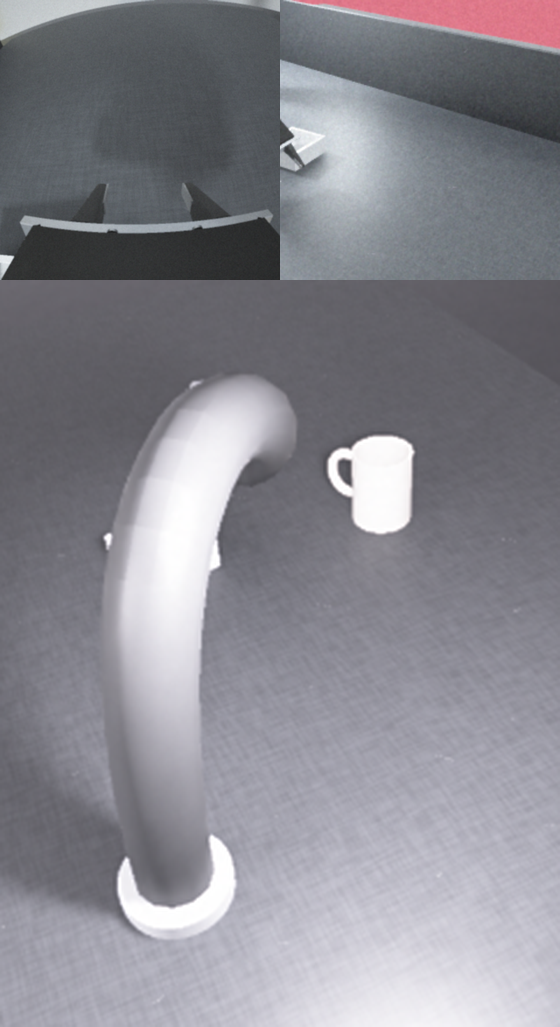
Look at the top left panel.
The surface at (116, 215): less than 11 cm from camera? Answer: No.
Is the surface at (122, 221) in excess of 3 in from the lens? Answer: Yes.
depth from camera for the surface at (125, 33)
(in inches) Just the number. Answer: 14.4
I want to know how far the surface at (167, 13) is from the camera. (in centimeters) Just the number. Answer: 44.6
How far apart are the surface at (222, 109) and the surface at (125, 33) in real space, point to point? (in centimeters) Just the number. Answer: 29.0
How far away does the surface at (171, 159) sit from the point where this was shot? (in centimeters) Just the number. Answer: 16.7
